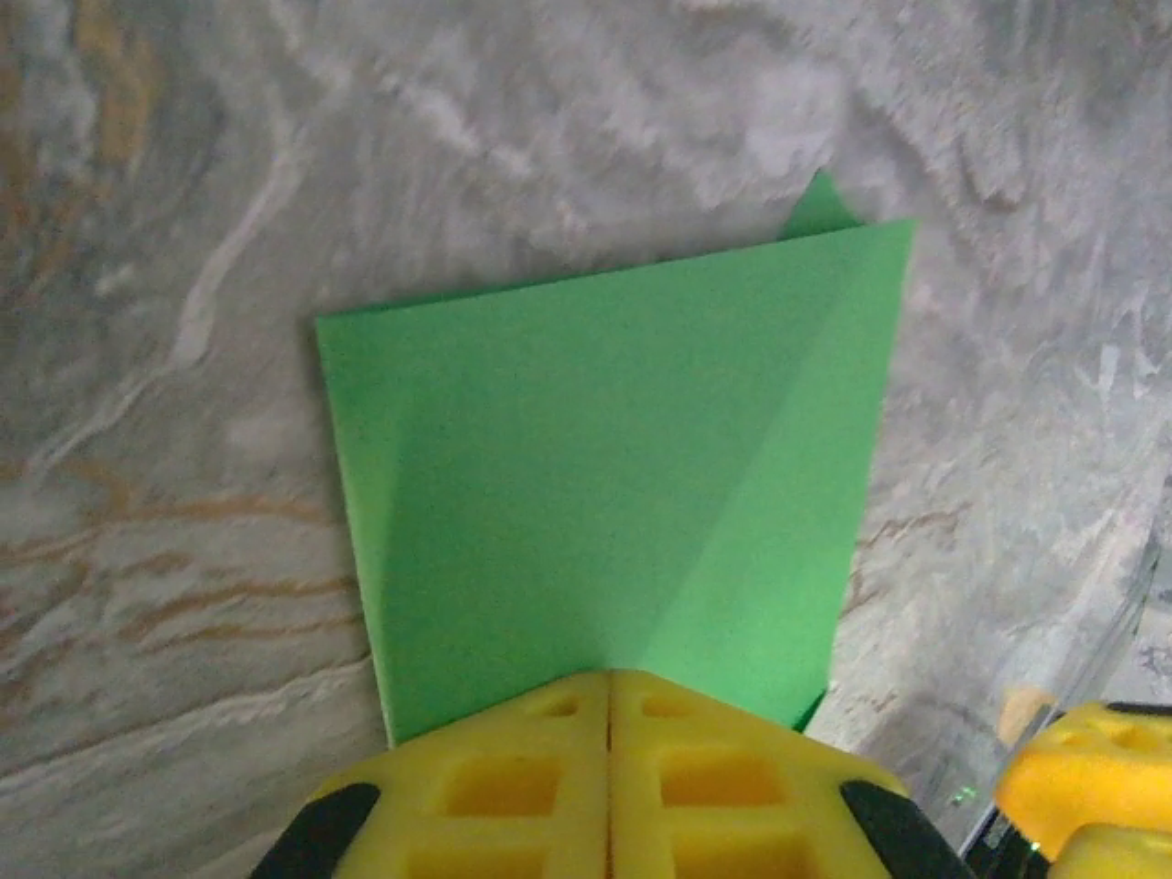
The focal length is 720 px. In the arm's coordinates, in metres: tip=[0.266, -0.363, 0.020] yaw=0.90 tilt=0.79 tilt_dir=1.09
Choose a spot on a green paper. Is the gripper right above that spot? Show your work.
Green paper: at (605, 495)
Spot straight below the gripper: (577, 692)
Gap right in the image ≈ 0.002 m
Gap up in the image ≈ 0.030 m
Image right, in the arm's axes = (cos(yaw), sin(yaw)) = (cos(0.90), sin(0.90)) = (0.622, 0.783)
Image up, in the arm's axes = (-sin(yaw), cos(yaw)) = (-0.783, 0.622)
Move = gap right × image right + gap up × image up = 0.002 × (0.622, 0.783) + 0.030 × (-0.783, 0.622) = (-0.022, 0.020) m
Target = tip + move = (0.266, -0.363) + (-0.022, 0.020) = (0.244, -0.343) m
Length of the move = √((-0.022)² + 0.020²) = 0.030 m
Lined up (within 0.02 m)? 0.030 ≥ 0.02, so no
